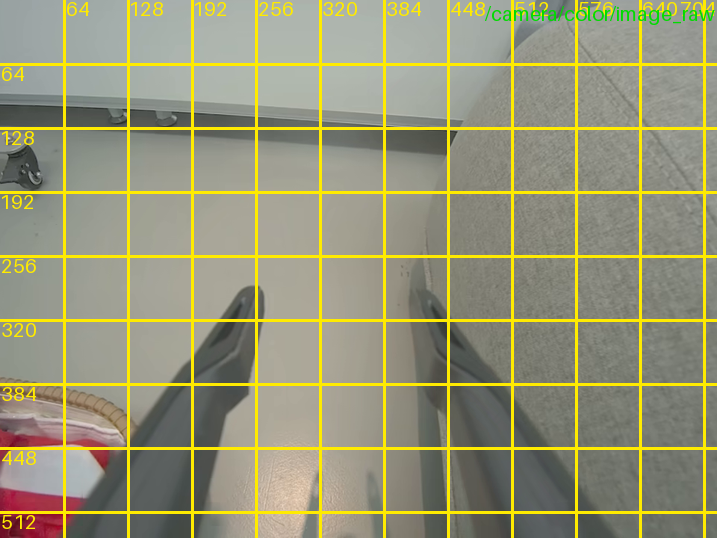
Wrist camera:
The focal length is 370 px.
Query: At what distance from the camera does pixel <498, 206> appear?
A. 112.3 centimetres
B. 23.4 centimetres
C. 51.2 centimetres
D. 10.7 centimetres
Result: B
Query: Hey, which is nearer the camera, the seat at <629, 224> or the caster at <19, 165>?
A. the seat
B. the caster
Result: A
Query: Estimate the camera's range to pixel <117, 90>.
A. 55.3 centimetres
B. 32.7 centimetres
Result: A
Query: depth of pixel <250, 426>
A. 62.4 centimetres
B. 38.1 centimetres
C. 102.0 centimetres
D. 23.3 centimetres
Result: B
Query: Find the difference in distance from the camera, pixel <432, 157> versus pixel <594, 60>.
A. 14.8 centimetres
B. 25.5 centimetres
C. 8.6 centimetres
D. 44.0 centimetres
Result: D
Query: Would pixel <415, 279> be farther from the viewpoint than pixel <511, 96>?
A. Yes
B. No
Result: A
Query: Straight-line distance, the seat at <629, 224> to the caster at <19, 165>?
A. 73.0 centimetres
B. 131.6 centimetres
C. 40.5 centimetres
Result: A
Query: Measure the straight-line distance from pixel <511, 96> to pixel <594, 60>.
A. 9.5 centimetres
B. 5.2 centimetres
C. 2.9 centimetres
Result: B
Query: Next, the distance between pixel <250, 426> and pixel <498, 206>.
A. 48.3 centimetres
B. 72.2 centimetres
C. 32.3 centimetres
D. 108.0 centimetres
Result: C
